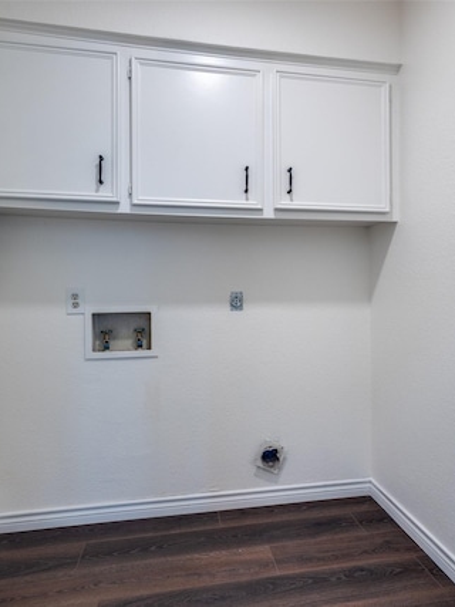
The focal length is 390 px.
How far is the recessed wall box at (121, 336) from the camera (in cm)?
194.7
